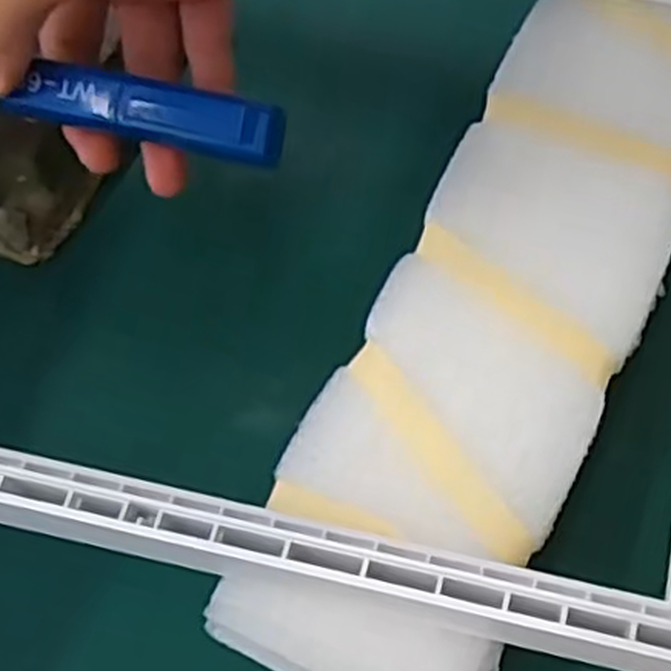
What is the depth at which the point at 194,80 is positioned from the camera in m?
0.339

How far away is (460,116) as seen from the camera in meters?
0.386

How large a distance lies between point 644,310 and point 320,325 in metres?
0.136

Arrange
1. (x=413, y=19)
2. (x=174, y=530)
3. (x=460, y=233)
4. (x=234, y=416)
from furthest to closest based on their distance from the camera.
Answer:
(x=413, y=19), (x=234, y=416), (x=460, y=233), (x=174, y=530)

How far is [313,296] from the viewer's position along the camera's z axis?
1.257ft

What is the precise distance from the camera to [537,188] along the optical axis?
31.6 cm

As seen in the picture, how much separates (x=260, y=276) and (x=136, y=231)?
0.052 meters

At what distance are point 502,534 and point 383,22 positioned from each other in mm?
245

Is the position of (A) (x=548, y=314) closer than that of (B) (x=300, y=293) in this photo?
Yes

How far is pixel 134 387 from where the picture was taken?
1.182ft

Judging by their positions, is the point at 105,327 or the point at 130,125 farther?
the point at 105,327

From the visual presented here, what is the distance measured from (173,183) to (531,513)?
169mm

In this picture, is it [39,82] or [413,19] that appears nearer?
[39,82]

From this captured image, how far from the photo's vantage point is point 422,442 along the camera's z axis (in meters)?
0.276

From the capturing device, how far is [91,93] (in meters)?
0.317

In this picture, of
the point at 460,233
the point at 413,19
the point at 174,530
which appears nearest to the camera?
the point at 174,530

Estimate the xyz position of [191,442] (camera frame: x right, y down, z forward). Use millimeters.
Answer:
(-54, 42, 353)

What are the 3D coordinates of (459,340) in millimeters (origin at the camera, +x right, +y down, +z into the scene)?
(40, 2, 291)

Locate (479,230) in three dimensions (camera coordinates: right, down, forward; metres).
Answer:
(0.049, -0.035, 0.310)

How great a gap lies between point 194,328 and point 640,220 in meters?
0.177

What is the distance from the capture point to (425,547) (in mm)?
250

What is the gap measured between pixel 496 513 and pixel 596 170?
0.130 metres

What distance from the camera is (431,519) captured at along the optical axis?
0.261m
